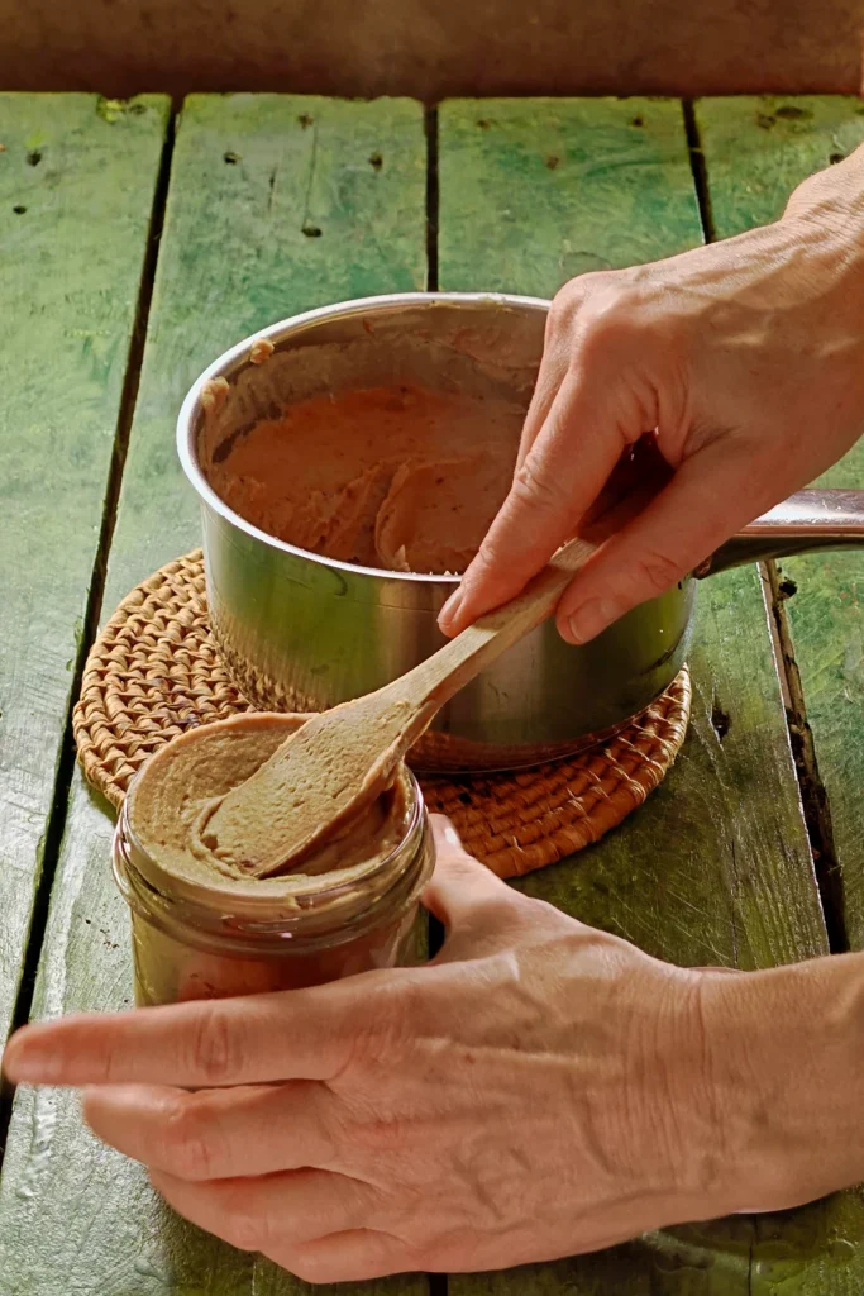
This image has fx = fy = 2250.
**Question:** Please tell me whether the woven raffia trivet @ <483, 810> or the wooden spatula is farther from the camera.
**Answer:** woven raffia trivet

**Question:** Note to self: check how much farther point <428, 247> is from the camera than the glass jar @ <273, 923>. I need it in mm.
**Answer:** 448

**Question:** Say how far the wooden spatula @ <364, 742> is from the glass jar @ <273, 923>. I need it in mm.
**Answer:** 66

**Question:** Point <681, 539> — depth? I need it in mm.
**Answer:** 698

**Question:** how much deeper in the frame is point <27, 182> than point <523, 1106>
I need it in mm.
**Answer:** 467

